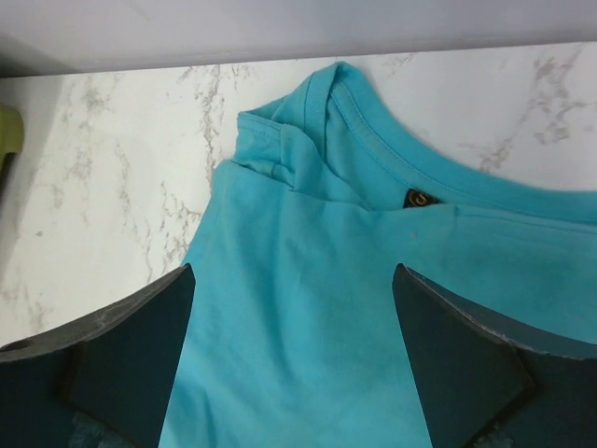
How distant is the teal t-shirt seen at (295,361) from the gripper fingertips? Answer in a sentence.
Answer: The Euclidean distance from the gripper fingertips to the teal t-shirt is 7.1 centimeters.
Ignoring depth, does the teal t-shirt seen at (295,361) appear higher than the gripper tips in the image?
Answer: No.
